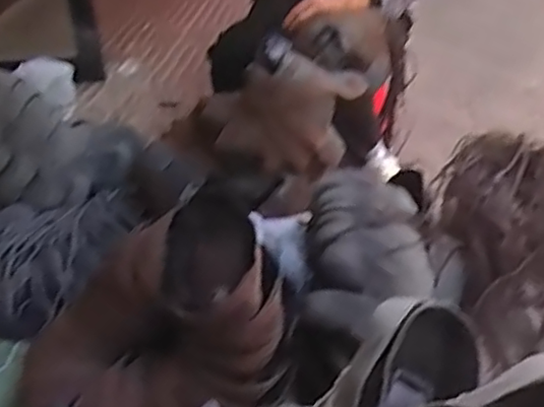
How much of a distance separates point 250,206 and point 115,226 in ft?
0.846

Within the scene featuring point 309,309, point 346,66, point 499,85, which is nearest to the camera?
point 309,309

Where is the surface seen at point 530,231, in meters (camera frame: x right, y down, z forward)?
(0.410, 0.045, 1.039)

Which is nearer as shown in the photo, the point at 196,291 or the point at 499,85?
the point at 196,291

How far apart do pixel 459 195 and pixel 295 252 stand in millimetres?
295

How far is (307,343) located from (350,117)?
49.0 cm

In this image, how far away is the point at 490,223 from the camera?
1.034m

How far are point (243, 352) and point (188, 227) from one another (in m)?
0.202

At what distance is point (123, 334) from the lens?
918 mm

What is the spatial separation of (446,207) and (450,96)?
73.9 cm

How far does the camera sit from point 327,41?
1092 mm

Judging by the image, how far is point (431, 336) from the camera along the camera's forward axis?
609 millimetres

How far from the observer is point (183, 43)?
199.6 cm

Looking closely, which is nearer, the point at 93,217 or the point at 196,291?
the point at 196,291

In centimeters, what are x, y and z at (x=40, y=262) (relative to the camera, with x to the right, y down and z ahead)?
(-40.4, 10.3, 107.4)

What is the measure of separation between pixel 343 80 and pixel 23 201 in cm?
64.4

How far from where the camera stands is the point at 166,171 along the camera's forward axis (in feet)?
3.940

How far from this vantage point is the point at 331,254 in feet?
3.138

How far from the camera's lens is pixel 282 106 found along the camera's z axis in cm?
103.8

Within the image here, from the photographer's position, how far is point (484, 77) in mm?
1798

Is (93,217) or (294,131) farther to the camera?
(93,217)

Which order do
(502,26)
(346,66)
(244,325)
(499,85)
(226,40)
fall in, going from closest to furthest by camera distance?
1. (244,325)
2. (346,66)
3. (226,40)
4. (499,85)
5. (502,26)

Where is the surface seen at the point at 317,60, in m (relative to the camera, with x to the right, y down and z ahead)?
(0.079, -0.251, 1.106)
